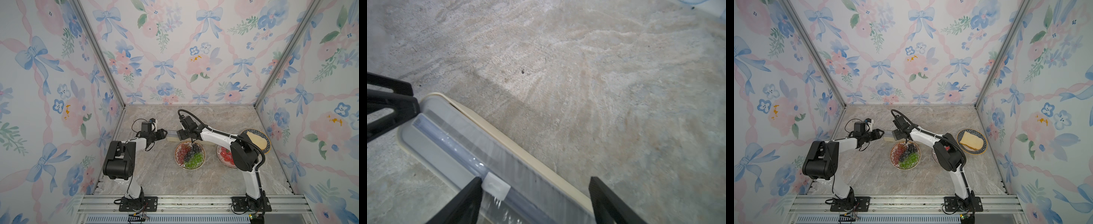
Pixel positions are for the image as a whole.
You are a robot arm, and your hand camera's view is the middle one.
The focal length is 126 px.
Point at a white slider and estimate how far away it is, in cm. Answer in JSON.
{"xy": [495, 186], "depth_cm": 10.0}
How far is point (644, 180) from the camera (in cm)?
16.5
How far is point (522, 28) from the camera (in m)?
0.20
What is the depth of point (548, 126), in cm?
17.3
